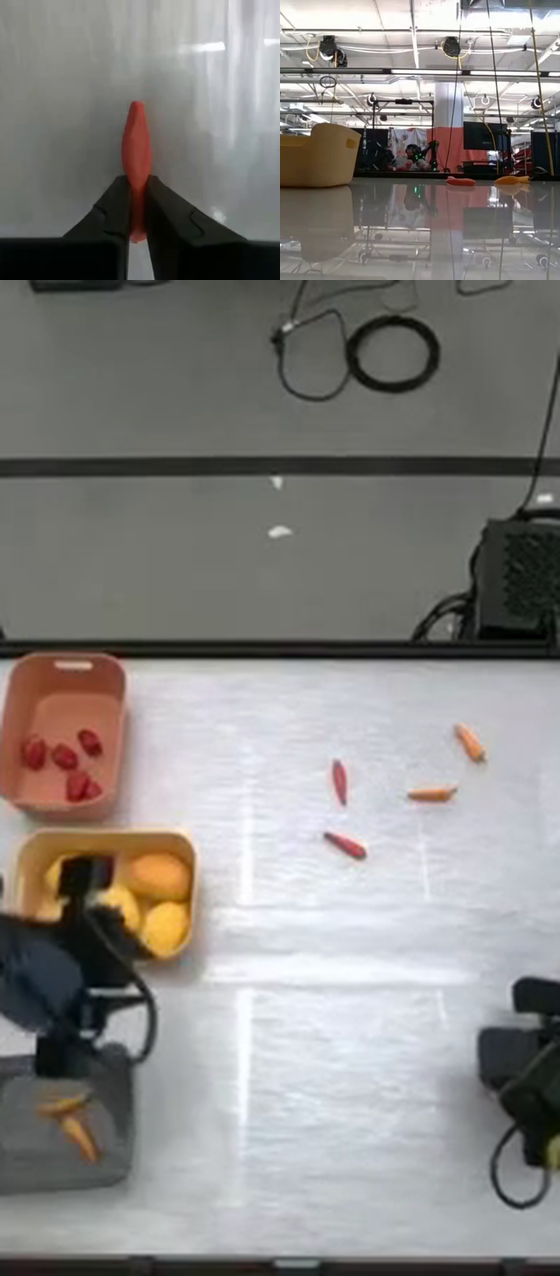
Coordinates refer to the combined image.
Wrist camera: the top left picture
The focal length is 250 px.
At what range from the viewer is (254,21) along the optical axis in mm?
100

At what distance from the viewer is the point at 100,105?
108 mm

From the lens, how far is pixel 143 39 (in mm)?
103

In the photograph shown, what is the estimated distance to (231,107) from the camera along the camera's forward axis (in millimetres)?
105

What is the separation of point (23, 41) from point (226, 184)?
0.107 metres

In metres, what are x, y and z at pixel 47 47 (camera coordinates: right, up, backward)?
(-0.040, 0.040, -0.106)

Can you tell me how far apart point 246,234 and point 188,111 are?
0.191 feet

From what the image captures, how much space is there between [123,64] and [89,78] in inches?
0.62

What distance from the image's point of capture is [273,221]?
0.361 feet

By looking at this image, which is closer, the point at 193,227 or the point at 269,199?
the point at 193,227

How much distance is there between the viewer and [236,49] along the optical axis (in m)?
0.102

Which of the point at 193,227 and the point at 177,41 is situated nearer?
the point at 193,227

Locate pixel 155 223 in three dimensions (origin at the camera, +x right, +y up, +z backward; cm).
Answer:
(0.5, -2.7, -8.1)

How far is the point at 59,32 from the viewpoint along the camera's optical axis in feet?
0.343

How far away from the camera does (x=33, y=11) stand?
4.10 inches
